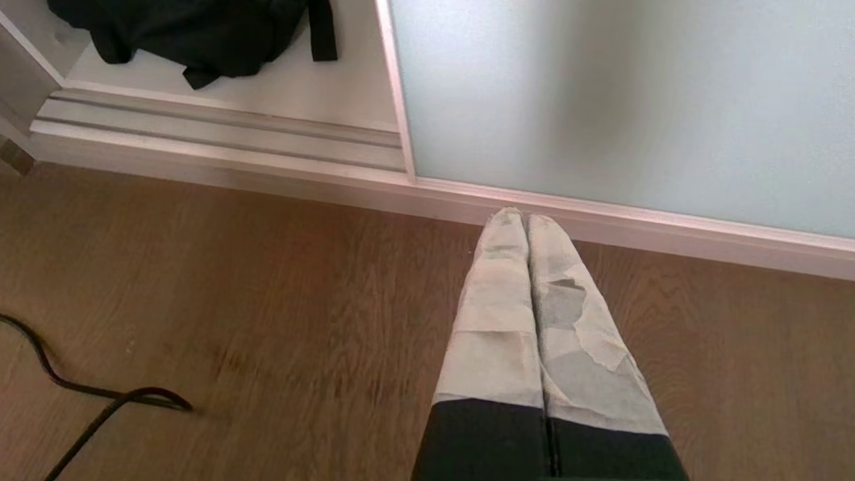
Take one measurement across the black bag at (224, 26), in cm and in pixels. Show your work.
Physical span ≈ 36.7 cm
Endpoints: (73, 26), (332, 26)
Apparent span = 332 - 73 = 259 px
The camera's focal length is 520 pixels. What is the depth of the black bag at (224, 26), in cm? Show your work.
Distance from the camera = focal length × physical span / apparent span = 520 × 36.7 / 259 = 73.7 cm
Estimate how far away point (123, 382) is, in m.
0.667
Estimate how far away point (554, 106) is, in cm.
57.3
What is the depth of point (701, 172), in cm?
63.6
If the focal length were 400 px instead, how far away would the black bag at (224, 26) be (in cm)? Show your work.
Distance from the camera = focal length × physical span / apparent span = 400 × 36.7 / 259 = 56.7 cm
